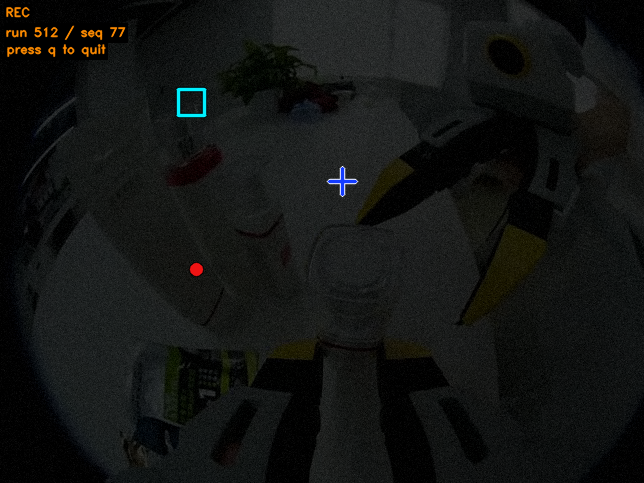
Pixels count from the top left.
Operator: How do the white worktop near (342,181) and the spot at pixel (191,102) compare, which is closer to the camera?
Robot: The white worktop near (342,181)
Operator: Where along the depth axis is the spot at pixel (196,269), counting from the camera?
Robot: 116 millimetres
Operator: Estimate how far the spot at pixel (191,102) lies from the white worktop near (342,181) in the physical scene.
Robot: 2792 millimetres
